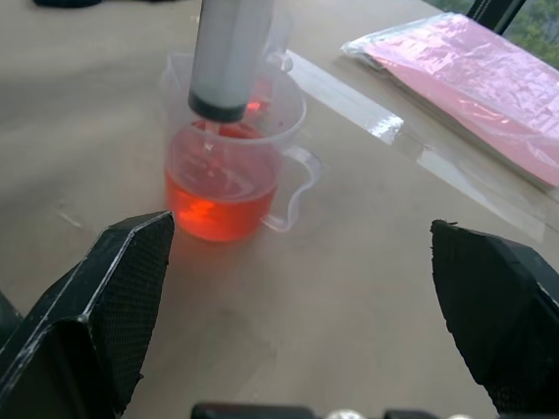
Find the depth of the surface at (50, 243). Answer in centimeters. Estimated at 24.7 centimeters.
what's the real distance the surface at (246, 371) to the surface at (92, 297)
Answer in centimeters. Best guess: 17.9 centimeters.
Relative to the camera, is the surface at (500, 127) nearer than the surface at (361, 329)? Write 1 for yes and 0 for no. 0
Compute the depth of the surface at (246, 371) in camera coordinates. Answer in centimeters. Roughly 22.0 centimeters.
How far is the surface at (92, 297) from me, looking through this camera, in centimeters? Looks like 6.0 centimeters.
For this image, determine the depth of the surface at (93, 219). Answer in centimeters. 26.6 centimeters, roughly.
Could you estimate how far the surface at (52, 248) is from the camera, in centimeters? Its depth is about 24.5 centimeters.
